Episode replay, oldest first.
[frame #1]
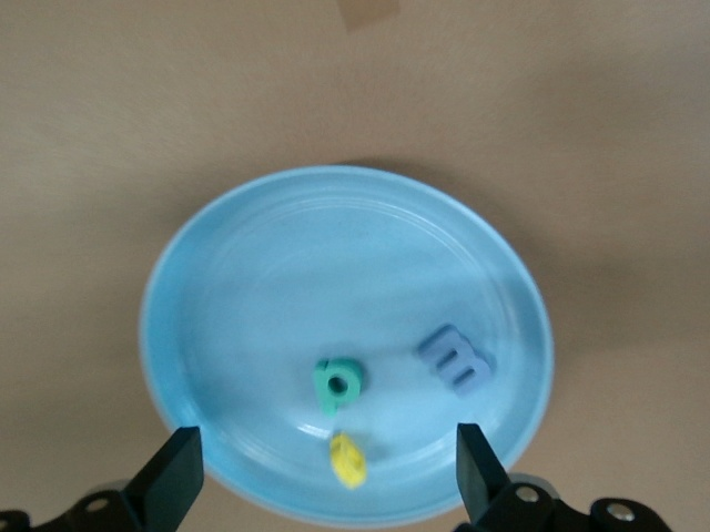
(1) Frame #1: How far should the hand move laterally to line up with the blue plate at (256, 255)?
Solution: Just about 0.04 m to the left.
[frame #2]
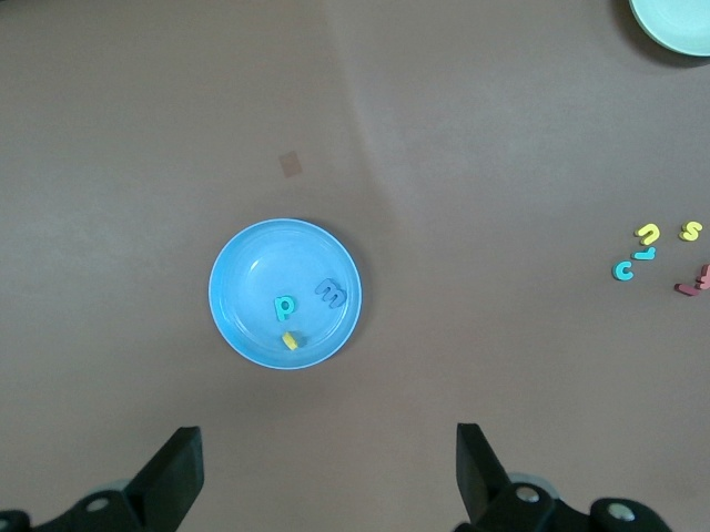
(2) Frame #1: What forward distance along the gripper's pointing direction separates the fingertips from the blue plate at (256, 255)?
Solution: Roughly 0.05 m ahead of the tips.
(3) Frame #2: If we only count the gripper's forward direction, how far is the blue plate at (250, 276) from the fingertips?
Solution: 0.41 m more.
